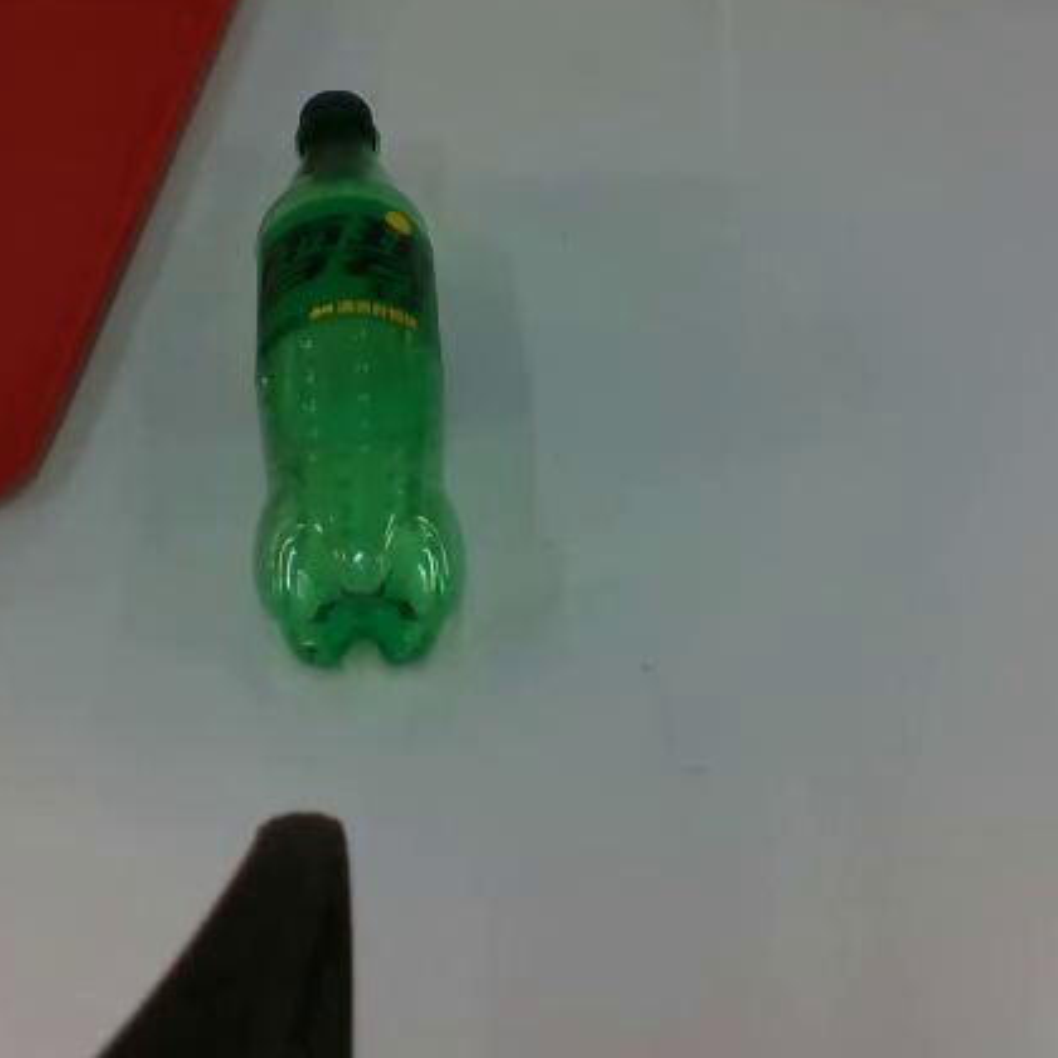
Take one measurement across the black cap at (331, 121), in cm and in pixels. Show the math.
Physical size ≈ 2.7 cm
Edges: (299, 124), (372, 119)
Size in pixels = sqrt((372 - 299)^2 + (124 - 119)^2) = 73 px
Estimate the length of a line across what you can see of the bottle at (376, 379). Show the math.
Physical size ≈ 5.8 cm
Edges: (258, 379), (442, 379)
Size in pixels = 442 - 258 = 184 px
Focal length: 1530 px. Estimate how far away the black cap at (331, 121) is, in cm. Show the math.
Depth = focal length * physical size / size in pixels = 1530 * 2.7 / 73 = 56.6 cm
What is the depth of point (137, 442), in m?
0.525
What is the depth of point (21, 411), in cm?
53.1
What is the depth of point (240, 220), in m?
0.601
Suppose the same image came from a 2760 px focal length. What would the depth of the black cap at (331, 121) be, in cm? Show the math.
Depth = focal length * physical size / size in pixels = 2760 * 2.7 / 73 = 102.1 cm
